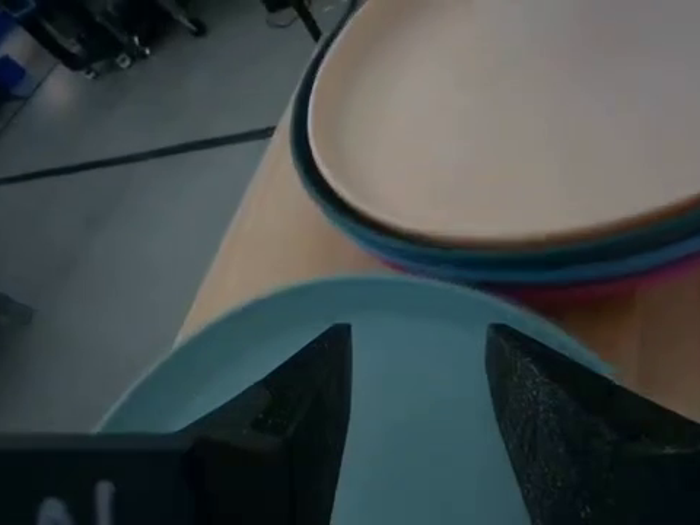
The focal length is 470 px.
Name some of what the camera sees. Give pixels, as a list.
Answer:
- light teal plate [411, 336]

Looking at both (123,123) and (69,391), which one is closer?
(69,391)

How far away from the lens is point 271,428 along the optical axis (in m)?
0.062

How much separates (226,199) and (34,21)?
98.55 inches

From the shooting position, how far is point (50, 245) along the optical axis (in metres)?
2.412

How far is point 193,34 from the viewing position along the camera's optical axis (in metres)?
3.156

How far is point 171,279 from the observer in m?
1.793

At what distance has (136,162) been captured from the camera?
2.478 metres

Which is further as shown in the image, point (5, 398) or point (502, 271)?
point (5, 398)

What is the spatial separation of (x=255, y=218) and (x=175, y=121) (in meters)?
2.540

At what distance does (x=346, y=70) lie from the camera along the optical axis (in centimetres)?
24.0

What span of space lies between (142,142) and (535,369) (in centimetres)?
285.5

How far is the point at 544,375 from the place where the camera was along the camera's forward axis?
0.248 ft

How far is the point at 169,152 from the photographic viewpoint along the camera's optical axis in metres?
2.389

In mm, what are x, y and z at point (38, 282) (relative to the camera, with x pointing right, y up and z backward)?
(-1420, -91, -2255)

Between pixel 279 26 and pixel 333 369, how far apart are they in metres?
2.856

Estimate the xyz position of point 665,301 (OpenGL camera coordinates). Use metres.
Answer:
(0.119, -0.015, -0.168)

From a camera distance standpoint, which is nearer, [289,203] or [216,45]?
[289,203]
